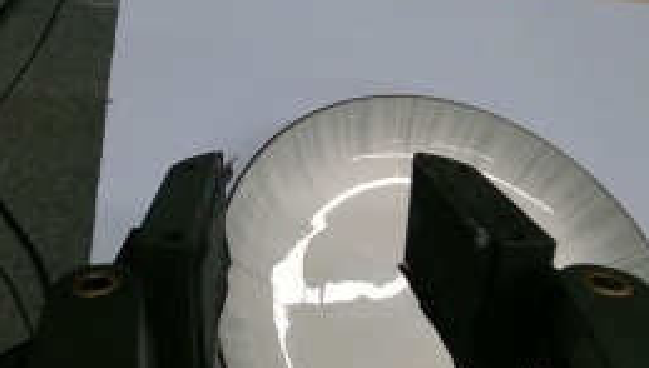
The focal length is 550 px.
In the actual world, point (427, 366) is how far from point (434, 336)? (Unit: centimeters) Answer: 1.3 centimeters or so.
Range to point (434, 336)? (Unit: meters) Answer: The depth is 0.214 meters.
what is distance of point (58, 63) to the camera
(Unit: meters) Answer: 1.023 meters or so.
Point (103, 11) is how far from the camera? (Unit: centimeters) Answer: Roughly 112.3 centimeters from the viewpoint.
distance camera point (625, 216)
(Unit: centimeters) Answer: About 23.2 centimeters from the camera.
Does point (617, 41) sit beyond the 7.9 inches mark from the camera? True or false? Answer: true
